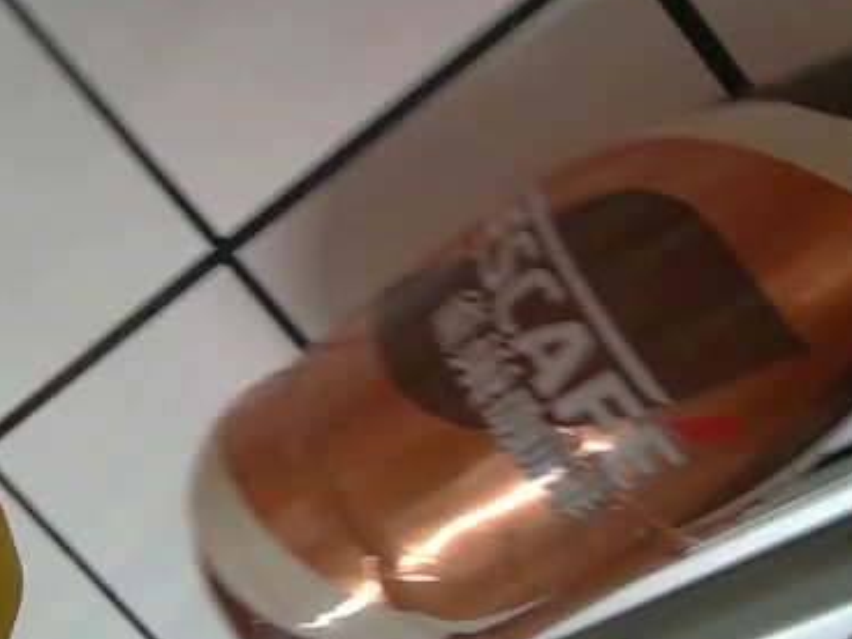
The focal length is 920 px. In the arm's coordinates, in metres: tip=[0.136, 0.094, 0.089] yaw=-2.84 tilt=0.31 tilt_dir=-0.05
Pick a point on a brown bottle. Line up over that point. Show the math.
Brown bottle: at (626, 336)
Where the gripper would land: (514, 407)
Offset right in the picture ≈ 0.013 m
Offset up in the picture ≈ 0.009 m
Picture right, in the arm's axes = (cos(yaw), sin(yaw)) = (cos(-2.84), sin(-2.84)) = (-0.955, -0.297)
Picture up, in the arm's axes = (-sin(yaw), cos(yaw)) = (0.297, -0.955)
Move = offset right · picture right + offset up · picture up = 0.013 · (-0.955, -0.297) + 0.009 · (0.297, -0.955) = (-0.010, -0.012) m
Target = tip + move = (0.136, 0.094) + (-0.010, -0.012) = (0.126, 0.082) m
Length of the move = √((-0.010)² + (-0.012)²) = 0.016 m
Lined up before moving (within 0.02 m)? 0.016 < 0.02, so yes
